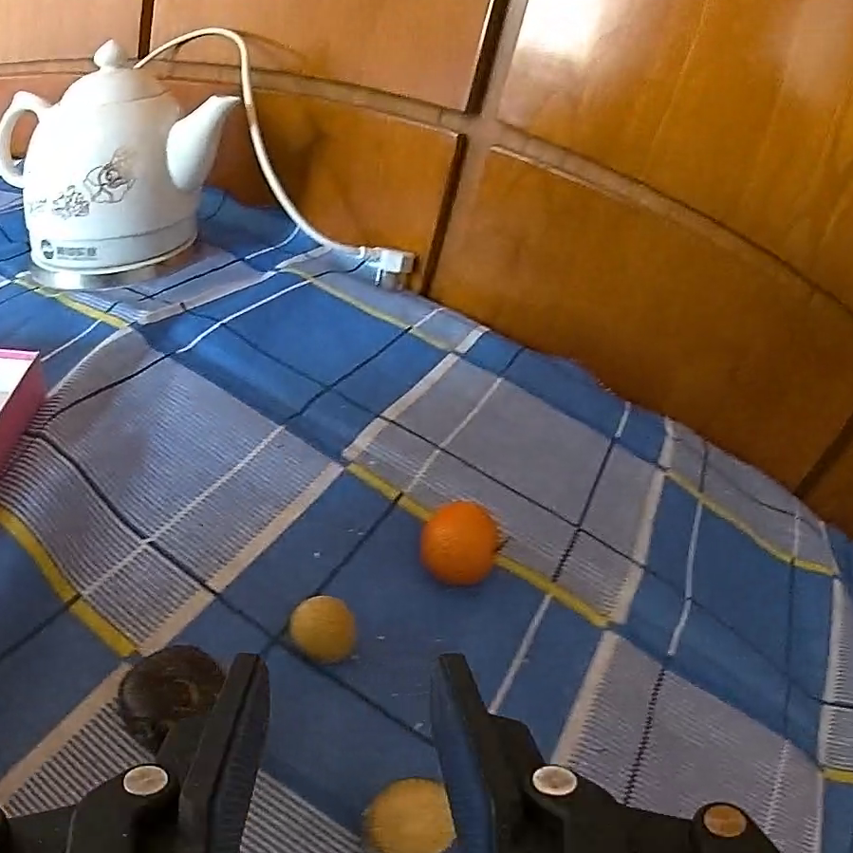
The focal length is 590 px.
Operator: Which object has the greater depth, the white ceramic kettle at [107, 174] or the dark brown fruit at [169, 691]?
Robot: The farther one is the white ceramic kettle.
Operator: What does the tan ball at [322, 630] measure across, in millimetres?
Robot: It measures about 29mm.
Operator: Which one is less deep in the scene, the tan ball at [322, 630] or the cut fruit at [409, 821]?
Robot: Going with the cut fruit.
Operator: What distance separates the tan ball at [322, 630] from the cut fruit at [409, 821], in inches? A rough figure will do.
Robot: It's about 3in.
